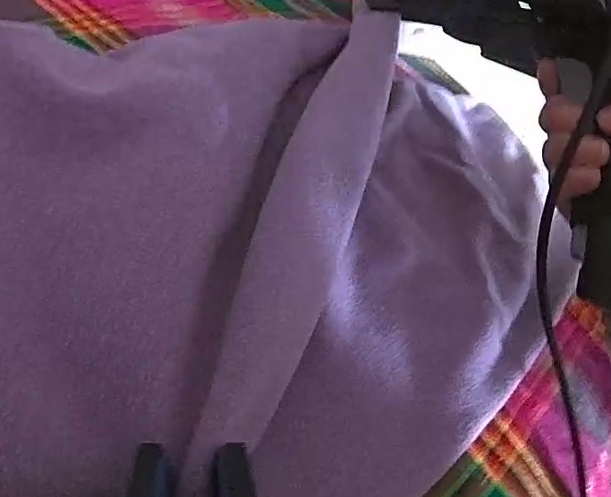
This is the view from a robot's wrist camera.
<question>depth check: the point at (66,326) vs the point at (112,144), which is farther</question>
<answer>the point at (112,144)</answer>
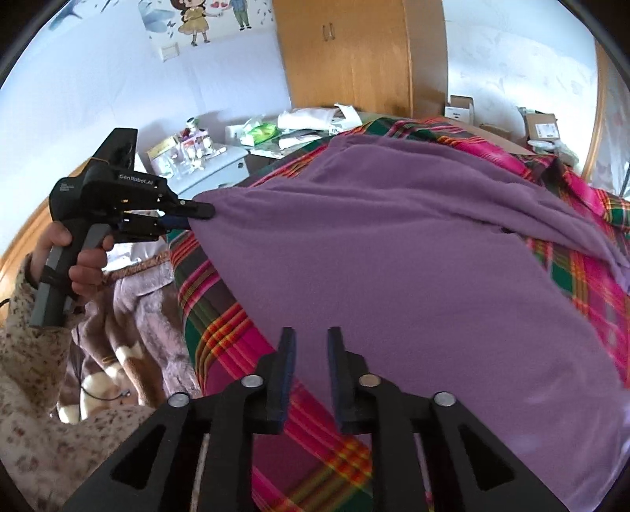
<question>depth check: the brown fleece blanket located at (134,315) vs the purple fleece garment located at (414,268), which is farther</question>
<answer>the brown fleece blanket</answer>
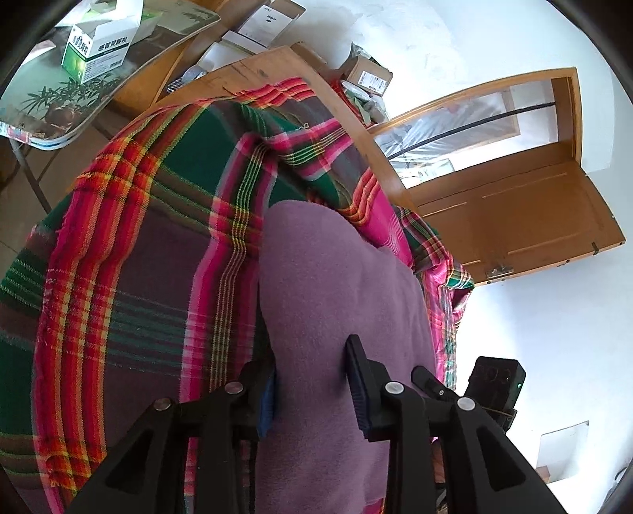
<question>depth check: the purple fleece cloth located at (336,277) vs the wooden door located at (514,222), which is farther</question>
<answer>the wooden door</answer>
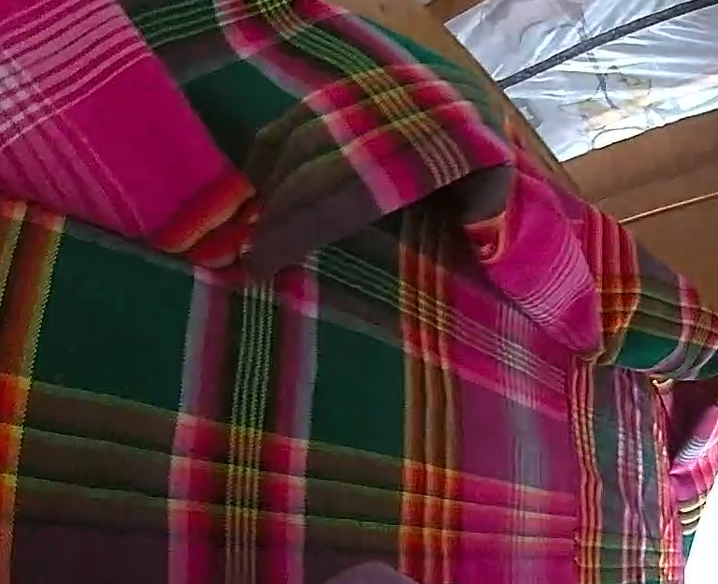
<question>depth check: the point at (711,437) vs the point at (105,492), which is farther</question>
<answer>the point at (711,437)</answer>
